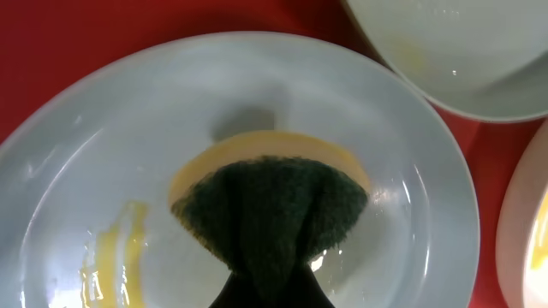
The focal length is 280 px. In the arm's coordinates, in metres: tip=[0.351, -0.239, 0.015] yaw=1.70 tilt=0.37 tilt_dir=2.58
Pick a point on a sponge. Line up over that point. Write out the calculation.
Sponge: pixel (267, 204)
Going straight down, the gripper lands at: (260, 226)
Offset right in the picture: about -0.003 m
Offset up in the picture: about 0.021 m
Picture right, in the arm's axes = (cos(yaw), sin(yaw)) = (cos(1.70), sin(1.70)) = (-0.129, 0.992)
Picture up, in the arm's axes = (-sin(yaw), cos(yaw)) = (-0.992, -0.129)
Move = offset right * picture right + offset up * picture up = -0.003 * (-0.129, 0.992) + 0.021 * (-0.992, -0.129) = (-0.020, -0.006) m
Target = tip + move = (0.351, -0.239) + (-0.020, -0.006) = (0.331, -0.245) m
Length of the move = sqrt((-0.020)^2 + (-0.006)^2) = 0.021 m
Already lined up (within 0.02 m)? 0.021 >= 0.02, so no
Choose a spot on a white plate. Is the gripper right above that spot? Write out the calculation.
White plate: pixel (94, 155)
Going straight down, the gripper lands at: (260, 226)
Offset right in the picture: about -0.059 m
Offset up in the picture: about 0.032 m
Picture right, in the arm's axes = (cos(yaw), sin(yaw)) = (cos(1.70), sin(1.70)) = (-0.129, 0.992)
Picture up, in the arm's axes = (-sin(yaw), cos(yaw)) = (-0.992, -0.129)
Move = offset right * picture right + offset up * picture up = -0.059 * (-0.129, 0.992) + 0.032 * (-0.992, -0.129) = (-0.024, -0.063) m
Target = tip + move = (0.351, -0.239) + (-0.024, -0.063) = (0.327, -0.302) m
Length of the move = sqrt((-0.024)^2 + (-0.063)^2) = 0.067 m
Lined up (within 0.02 m)? 0.067 >= 0.02, so no
